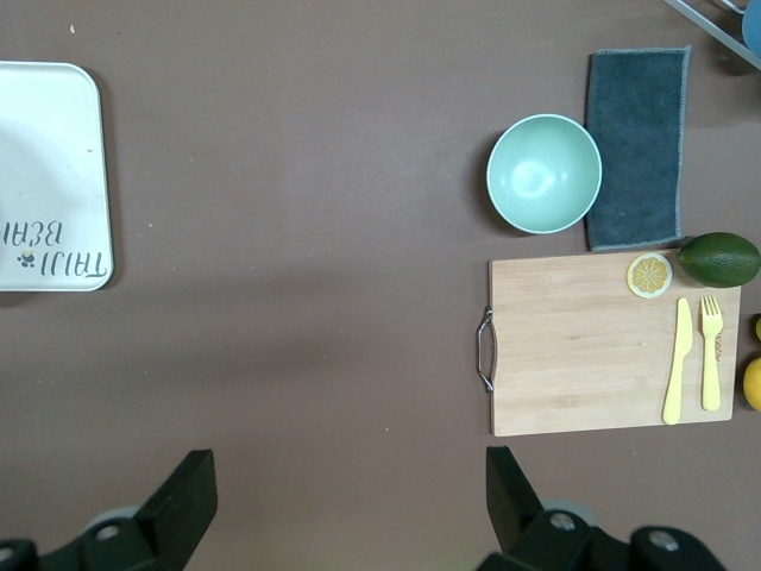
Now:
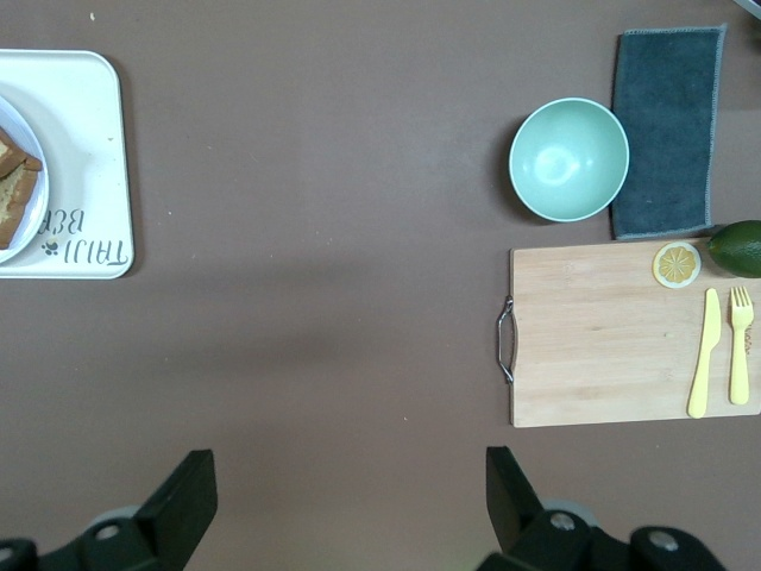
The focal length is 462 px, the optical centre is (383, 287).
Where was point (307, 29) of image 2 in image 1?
[288, 44]
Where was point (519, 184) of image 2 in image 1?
[496, 197]
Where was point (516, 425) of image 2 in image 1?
[497, 434]
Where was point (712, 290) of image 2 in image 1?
[683, 300]
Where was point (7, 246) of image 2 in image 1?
out of view
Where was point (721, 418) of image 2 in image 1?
[694, 424]
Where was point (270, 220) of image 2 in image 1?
[251, 232]
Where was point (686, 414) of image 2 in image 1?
[661, 421]
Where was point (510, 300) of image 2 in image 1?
[489, 310]
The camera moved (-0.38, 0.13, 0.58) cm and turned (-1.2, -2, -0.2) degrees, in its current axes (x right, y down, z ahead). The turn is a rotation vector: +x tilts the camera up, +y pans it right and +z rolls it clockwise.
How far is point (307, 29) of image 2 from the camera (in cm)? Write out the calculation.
Match in image 1: (288, 44)
Lens distortion: small
Corrected for the turn = (288, 44) rotated by (1.2, 2, 0.2) degrees = (305, 33)
Disparity in y = 33 - 29 = 4 px, too small to triangulate
Depth ≈ 52.7 cm
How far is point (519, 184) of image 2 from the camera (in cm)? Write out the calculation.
Match in image 1: (496, 197)
Lens distortion: small
Corrected for the turn = (496, 197) rotated by (1.2, 2, 0.2) degrees = (514, 186)
Disparity in x = 514 - 519 = -5 px, too small to triangulate
Depth ≈ 53.0 cm
